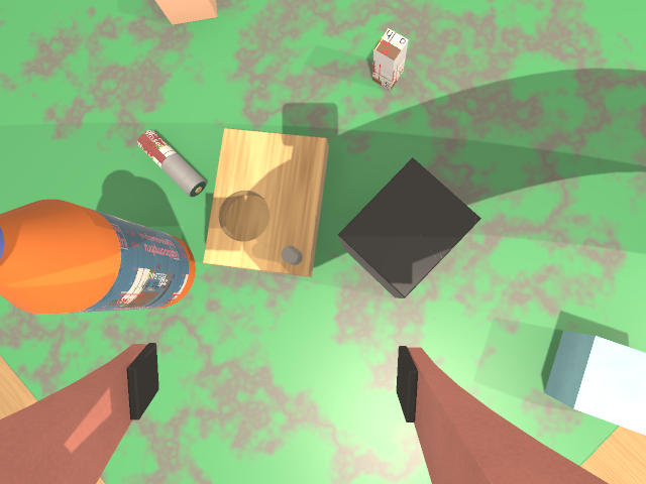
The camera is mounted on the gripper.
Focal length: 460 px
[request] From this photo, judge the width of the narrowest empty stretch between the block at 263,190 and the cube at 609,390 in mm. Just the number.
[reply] 195
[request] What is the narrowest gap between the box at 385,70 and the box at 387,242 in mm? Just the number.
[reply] 85
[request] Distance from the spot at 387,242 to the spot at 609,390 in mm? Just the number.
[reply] 175
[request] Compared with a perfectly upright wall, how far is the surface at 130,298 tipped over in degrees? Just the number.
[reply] 0
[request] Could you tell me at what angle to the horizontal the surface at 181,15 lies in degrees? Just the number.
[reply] 90
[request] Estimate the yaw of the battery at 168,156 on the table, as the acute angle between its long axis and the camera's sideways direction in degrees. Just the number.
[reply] 44
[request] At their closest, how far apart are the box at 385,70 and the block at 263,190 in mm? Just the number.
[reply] 68
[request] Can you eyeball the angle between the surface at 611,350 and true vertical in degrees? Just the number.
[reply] 90
